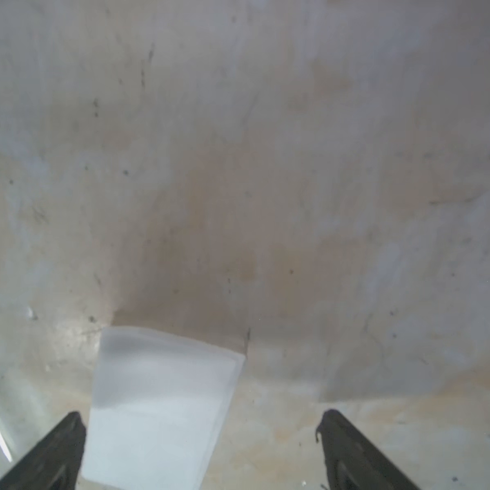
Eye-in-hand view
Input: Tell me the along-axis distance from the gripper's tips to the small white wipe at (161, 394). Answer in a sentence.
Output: Projected onto the approach axis, the distance from the fingertips to the small white wipe at (161, 394) comes to 10 mm.
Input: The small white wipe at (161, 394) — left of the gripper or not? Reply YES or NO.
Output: YES.
